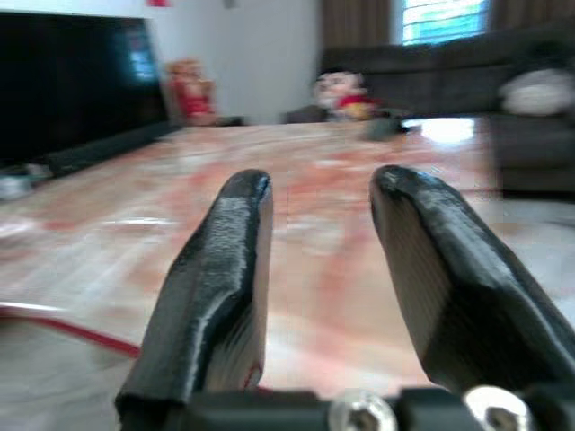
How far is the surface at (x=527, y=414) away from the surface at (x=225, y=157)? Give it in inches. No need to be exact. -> They're about 32 inches apart.
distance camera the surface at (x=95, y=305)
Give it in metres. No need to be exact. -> That's 0.36 metres.
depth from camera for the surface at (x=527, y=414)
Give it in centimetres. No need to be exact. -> 5 centimetres.
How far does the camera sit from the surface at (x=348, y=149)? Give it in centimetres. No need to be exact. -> Somewhere near 78 centimetres.
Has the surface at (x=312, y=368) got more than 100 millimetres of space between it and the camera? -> Yes
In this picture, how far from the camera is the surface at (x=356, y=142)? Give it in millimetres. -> Depth: 819 millimetres.
